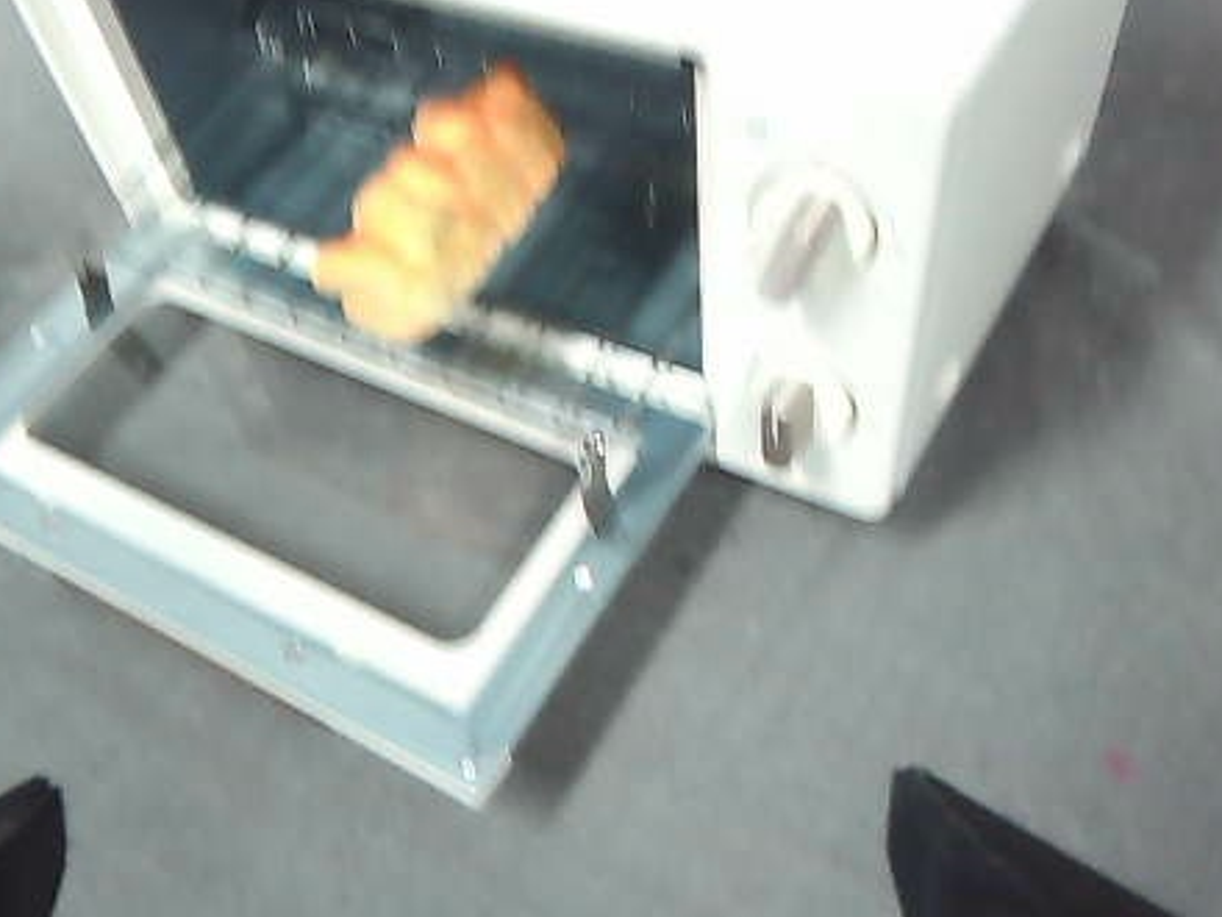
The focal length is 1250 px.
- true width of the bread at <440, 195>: 5 centimeters
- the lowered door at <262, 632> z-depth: 45 centimeters
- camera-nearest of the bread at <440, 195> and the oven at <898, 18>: the oven
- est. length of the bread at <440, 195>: 11 centimeters
